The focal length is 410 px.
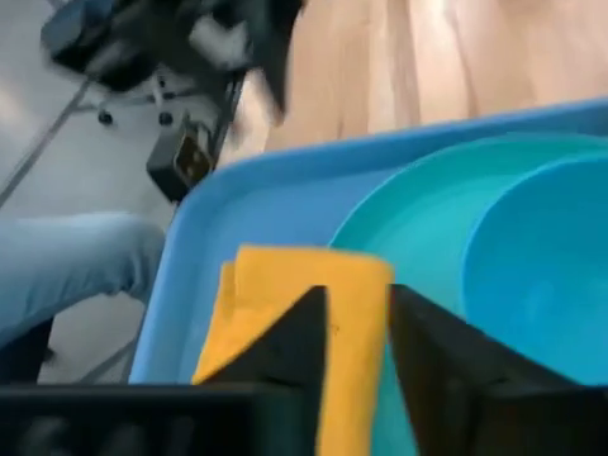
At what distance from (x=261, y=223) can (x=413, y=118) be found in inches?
6.38

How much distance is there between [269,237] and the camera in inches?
12.30

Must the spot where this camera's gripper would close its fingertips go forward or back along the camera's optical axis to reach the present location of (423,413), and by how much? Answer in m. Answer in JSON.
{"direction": "back", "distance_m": 0.029}

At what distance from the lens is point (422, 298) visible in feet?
0.310

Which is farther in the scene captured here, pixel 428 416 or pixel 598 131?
pixel 598 131

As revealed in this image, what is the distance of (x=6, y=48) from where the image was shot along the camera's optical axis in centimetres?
317.8

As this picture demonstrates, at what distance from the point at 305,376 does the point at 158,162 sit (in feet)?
0.959

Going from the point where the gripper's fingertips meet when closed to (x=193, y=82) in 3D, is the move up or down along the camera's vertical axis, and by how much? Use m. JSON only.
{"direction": "up", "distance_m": 0.096}

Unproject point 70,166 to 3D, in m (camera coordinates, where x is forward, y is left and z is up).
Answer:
(2.037, 1.147, 0.302)

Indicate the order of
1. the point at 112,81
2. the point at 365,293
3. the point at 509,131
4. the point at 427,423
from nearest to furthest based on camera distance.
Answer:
1. the point at 427,423
2. the point at 365,293
3. the point at 112,81
4. the point at 509,131

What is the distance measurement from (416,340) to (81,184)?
212.9cm

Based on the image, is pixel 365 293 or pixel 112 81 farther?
pixel 112 81

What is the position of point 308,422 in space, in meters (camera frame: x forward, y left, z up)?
(0.069, -0.001, -0.033)

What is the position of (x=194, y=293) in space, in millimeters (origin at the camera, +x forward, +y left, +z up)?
(292, 77, -46)

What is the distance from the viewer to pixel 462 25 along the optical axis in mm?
420

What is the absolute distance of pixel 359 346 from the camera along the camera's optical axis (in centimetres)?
19.5

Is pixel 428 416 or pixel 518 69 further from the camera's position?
pixel 518 69

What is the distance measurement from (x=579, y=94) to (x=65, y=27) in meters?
0.365

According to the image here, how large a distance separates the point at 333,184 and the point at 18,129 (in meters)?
2.707

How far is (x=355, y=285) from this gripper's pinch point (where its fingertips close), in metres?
0.101

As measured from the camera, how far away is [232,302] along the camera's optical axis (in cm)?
22.3

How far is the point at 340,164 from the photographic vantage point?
1.064 ft

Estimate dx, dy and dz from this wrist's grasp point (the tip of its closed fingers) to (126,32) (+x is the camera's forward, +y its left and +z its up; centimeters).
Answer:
(10.4, 10.5, 12.0)

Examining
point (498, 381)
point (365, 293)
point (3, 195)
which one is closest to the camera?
point (498, 381)

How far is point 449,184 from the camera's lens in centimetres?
26.3

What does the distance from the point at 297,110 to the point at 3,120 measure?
281.5cm

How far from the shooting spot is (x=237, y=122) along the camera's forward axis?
41.8 cm
